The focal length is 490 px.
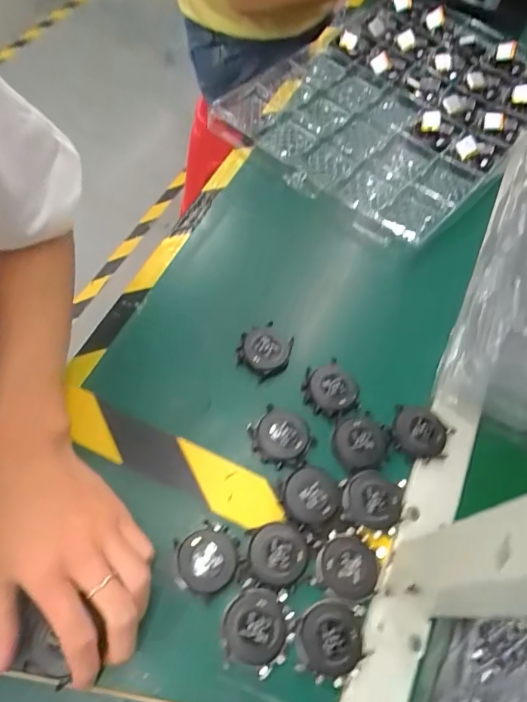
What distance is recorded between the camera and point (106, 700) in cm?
31.4

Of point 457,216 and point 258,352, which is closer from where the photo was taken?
point 258,352

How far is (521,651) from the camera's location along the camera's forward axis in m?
0.306

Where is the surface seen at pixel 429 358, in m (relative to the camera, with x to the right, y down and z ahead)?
(0.212, 0.010, 0.618)

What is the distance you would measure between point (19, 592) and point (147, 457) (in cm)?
12.2

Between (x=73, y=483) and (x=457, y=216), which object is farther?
(x=457, y=216)

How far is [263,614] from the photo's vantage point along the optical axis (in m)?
0.331

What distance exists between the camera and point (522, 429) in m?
0.407

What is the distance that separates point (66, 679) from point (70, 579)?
7.3 cm

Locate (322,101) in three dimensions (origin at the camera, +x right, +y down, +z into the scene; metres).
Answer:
(0.081, -0.341, 0.663)

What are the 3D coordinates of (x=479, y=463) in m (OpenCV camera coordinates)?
(0.192, 0.100, 0.433)

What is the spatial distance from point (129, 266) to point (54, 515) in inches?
57.75

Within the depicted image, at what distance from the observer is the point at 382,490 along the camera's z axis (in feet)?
1.242

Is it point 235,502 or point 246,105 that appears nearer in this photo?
point 235,502

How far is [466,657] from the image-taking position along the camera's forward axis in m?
0.312

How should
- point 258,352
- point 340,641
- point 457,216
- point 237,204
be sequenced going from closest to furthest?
point 340,641, point 258,352, point 457,216, point 237,204

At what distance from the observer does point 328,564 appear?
0.353 metres

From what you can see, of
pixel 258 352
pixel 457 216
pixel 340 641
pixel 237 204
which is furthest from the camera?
pixel 237 204

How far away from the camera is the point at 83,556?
0.980 ft

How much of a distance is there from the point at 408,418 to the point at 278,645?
0.199m

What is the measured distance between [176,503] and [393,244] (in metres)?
0.341

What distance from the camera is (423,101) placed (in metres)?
0.679

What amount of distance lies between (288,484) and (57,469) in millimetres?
168
